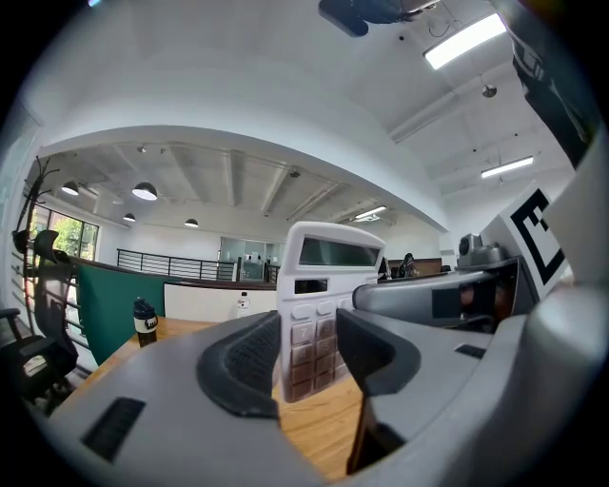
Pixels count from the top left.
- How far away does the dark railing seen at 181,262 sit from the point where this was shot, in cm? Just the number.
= 444.9
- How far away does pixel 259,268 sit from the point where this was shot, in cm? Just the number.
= 562.8
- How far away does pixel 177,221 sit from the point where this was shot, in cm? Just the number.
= 430.9
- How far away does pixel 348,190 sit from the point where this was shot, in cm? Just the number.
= 388.2
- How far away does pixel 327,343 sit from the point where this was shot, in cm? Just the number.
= 11.1
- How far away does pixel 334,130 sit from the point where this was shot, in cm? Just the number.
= 139.5
